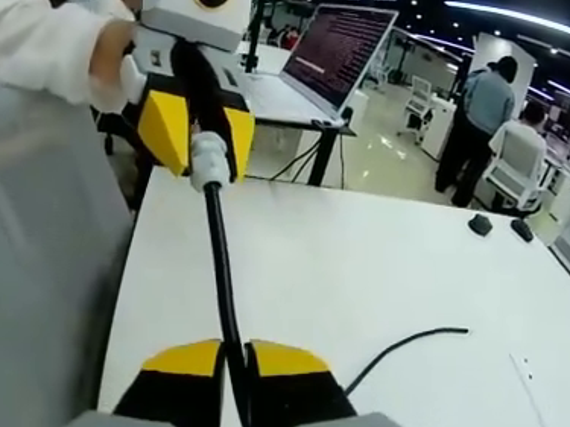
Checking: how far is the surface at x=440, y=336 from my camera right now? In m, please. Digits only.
0.400

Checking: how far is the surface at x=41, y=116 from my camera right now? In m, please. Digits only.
0.246

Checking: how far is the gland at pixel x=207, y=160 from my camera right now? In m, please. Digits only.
0.147

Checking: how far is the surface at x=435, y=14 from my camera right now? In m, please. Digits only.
4.551

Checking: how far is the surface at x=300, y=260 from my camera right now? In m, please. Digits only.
0.464

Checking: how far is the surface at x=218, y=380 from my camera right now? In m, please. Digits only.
0.081

